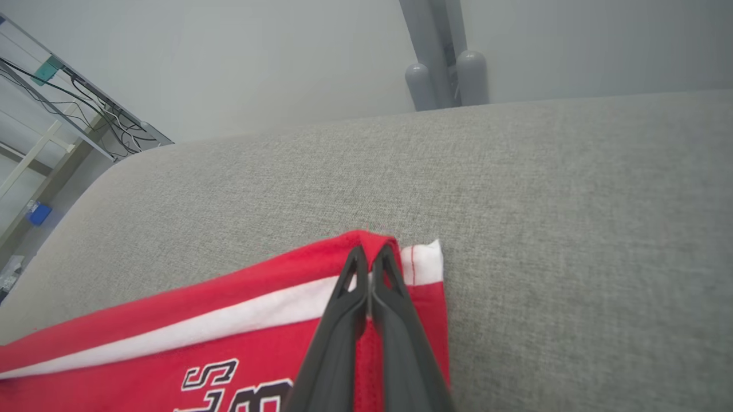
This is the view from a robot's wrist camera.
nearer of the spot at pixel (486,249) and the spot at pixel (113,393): The spot at pixel (486,249).
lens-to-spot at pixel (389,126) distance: 19.8cm.
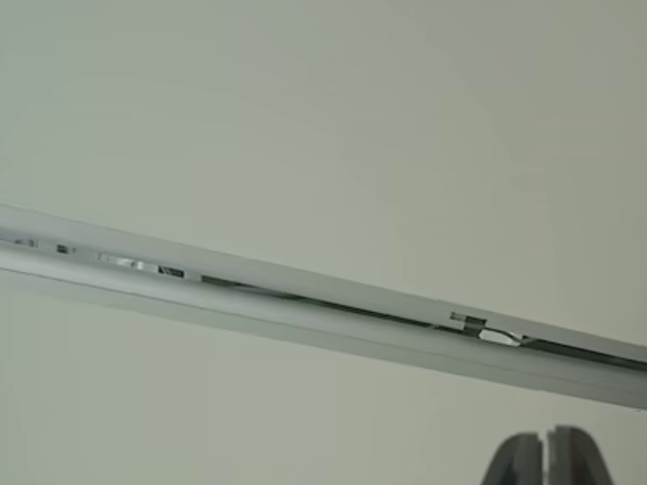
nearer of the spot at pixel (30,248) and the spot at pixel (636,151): The spot at pixel (636,151).
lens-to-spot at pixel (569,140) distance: 66.9cm.
